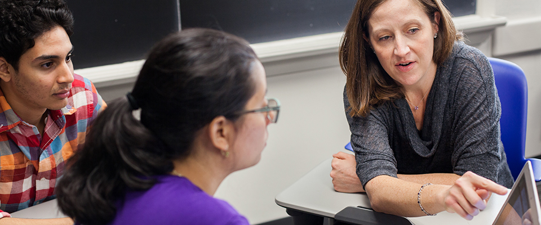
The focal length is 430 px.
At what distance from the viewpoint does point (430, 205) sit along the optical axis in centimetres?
107

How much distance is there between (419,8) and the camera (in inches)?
51.5

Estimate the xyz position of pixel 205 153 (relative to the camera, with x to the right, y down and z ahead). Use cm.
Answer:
(-12, 8, 80)

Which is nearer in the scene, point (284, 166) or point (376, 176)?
point (376, 176)

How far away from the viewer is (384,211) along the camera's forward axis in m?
1.17

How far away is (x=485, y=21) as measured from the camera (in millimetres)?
2264

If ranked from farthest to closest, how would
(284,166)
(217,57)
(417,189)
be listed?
(284,166) → (417,189) → (217,57)

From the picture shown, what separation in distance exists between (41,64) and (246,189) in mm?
1254

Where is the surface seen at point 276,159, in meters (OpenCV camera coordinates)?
(0.03, 0.25, 2.27)

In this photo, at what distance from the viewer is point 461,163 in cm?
127

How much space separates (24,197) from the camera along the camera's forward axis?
4.39 feet

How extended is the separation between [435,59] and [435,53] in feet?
0.09

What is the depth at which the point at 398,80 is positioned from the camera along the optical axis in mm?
1371

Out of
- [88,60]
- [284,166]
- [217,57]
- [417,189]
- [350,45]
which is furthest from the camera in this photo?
[284,166]

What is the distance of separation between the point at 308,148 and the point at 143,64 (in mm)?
1639

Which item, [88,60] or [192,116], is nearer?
[192,116]

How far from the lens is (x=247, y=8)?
6.48ft

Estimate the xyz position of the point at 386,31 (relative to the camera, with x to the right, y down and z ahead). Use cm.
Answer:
(36, -25, 132)

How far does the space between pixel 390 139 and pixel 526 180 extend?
628 mm

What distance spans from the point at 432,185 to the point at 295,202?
0.39m

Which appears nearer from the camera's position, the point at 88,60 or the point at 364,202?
the point at 364,202

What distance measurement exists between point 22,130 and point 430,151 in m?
1.29

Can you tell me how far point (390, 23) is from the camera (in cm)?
130
